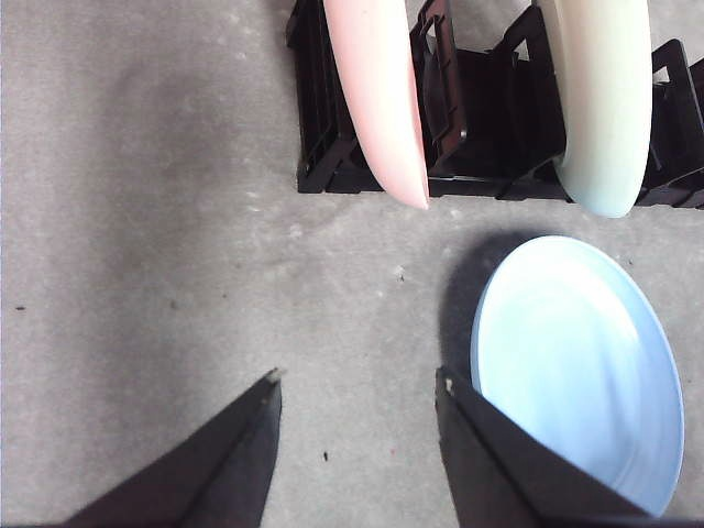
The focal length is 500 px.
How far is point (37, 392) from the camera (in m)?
0.251
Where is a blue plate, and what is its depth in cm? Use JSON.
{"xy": [576, 363], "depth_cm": 37.8}
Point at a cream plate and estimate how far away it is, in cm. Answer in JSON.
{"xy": [600, 100], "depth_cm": 25.7}
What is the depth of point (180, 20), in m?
0.325
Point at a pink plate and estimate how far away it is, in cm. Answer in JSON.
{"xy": [381, 88], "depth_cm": 21.7}
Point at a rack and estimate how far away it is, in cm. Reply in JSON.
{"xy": [484, 121], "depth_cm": 38.1}
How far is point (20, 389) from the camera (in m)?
0.249
